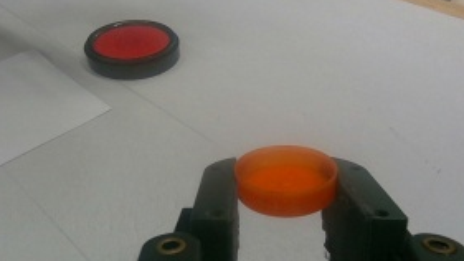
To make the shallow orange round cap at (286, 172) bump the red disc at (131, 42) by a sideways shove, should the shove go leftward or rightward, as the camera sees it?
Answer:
Leftward
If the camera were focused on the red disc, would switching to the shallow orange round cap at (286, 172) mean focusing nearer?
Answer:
Yes
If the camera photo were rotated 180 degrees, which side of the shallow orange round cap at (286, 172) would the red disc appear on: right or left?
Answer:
Right
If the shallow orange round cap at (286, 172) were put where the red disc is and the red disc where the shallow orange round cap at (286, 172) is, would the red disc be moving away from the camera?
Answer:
No
